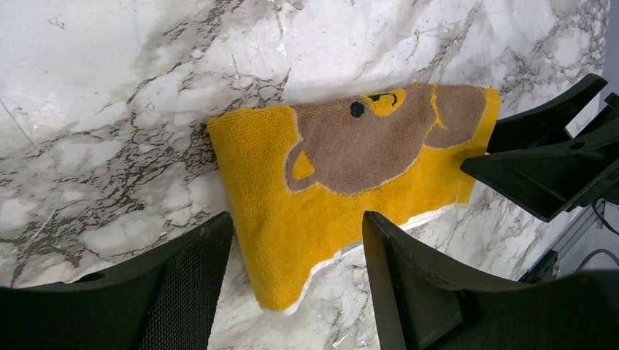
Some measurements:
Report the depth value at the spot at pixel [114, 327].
around 2.3 inches
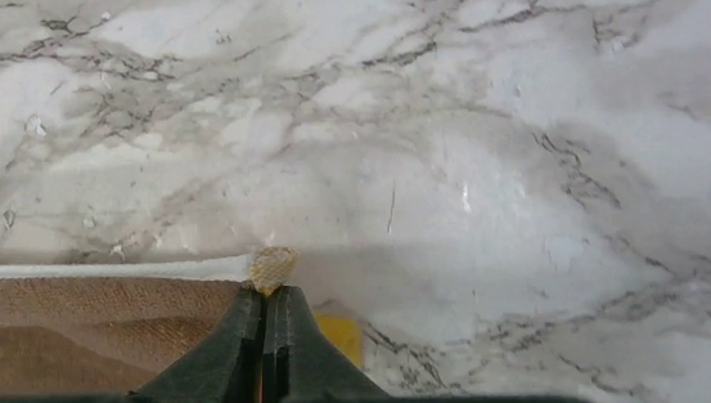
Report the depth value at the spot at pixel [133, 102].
around 9.6 inches
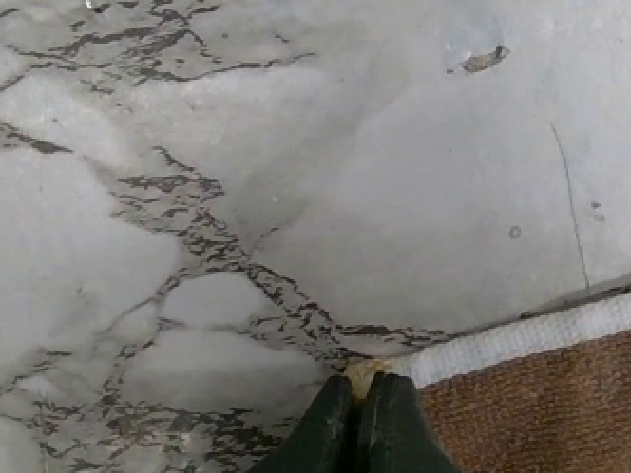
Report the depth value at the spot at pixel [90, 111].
around 5.6 inches
